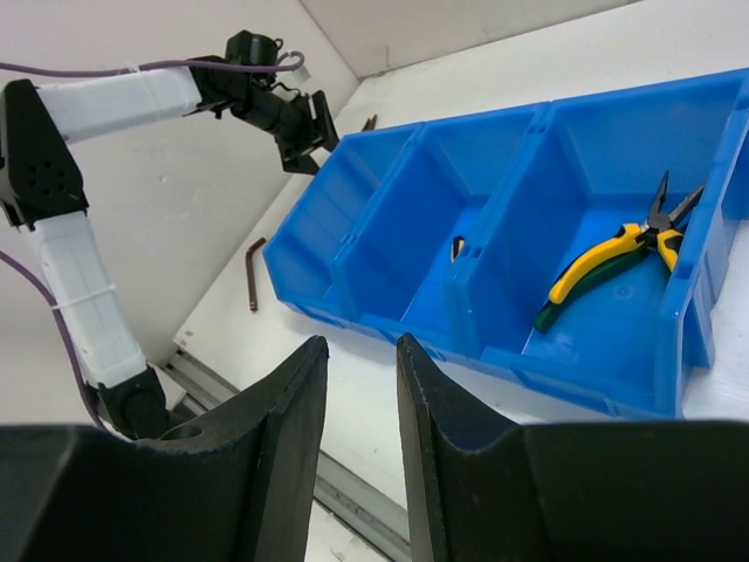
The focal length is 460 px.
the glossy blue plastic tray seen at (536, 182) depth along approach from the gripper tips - 0.24 metres
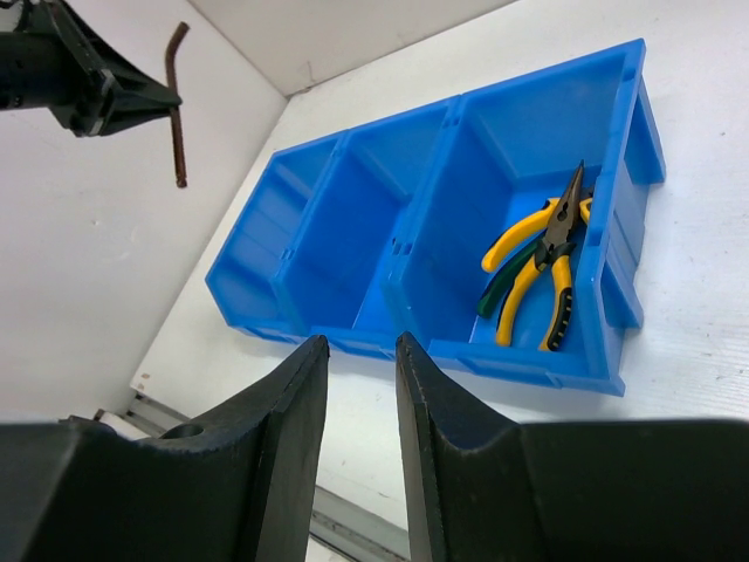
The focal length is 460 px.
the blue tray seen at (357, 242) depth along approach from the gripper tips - 0.29 metres
